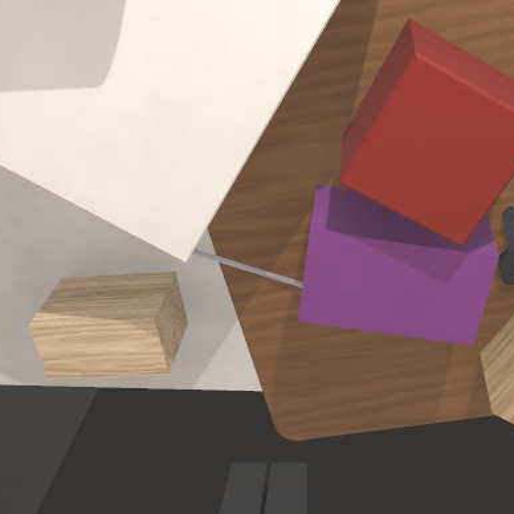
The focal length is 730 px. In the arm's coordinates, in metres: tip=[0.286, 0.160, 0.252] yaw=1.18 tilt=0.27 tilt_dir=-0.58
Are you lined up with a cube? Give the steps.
Cube: at (439, 134)
Going straight down, the gripper lands at: (334, 83)
Offset right in the image ≈ 0.044 m
Offset up in the image ≈ -0.001 m
Image right, in the arm's axes = (cos(yaw), sin(yaw)) = (cos(1.18), sin(1.18)) = (0.381, 0.925)
Image up, in the arm's axes = (-sin(yaw), cos(yaw)) = (-0.925, 0.381)
Move = offset right * image right + offset up * image up = 0.044 * (0.381, 0.925) + (-0.001) * (-0.925, 0.381) = (0.018, 0.040) m
New position = tip + move = (0.286, 0.160) + (0.018, 0.040) = (0.304, 0.200) m
Distance to move = sqrt(0.018^2 + 0.040^2) = 0.044 m
Lined up (within 0.02 m)? 0.044 >= 0.02, so no
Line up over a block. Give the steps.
Block: at (392, 272)
Going straight down, the gripper lands at: (334, 83)
Offset right in the image ≈ 0.029 m
Offset up in the image ≈ -0.070 m
Image right, in the arm's axes = (cos(yaw), sin(yaw)) = (cos(1.18), sin(1.18)) = (0.381, 0.925)
Image up, in the arm's axes = (-sin(yaw), cos(yaw)) = (-0.925, 0.381)
Move = offset right * image right + offset up * image up = 0.029 * (0.381, 0.925) + (-0.070) * (-0.925, 0.381) = (0.076, 0.000) m
New position = tip + move = (0.286, 0.160) + (0.076, 0.000) = (0.362, 0.160) m
Distance to move = sqrt(0.076^2 + 0.000^2) = 0.076 m
Lined up to begin with (within 0.02 m)? 0.076 >= 0.02, so no
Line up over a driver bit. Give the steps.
Driver bit: at (248, 268)
Going straight down, the gripper lands at: (334, 83)
Offset right in the image ≈ -0.045 m
Offset up in the image ≈ -0.098 m
Image right, in the arm's axes = (cos(yaw), sin(yaw)) = (cos(1.18), sin(1.18)) = (0.381, 0.925)
Image up, in the arm's axes = (-sin(yaw), cos(yaw)) = (-0.925, 0.381)
Move = offset right * image right + offset up * image up = -0.045 * (0.381, 0.925) + (-0.098) * (-0.925, 0.381) = (0.074, -0.079) m
New position = tip + move = (0.286, 0.160) + (0.074, -0.079) = (0.360, 0.081) m
Distance to move = sqrt(0.074^2 + (-0.079)^2) = 0.108 m
Lined up to begin with (within 0.02 m)? 0.108 >= 0.02, so no
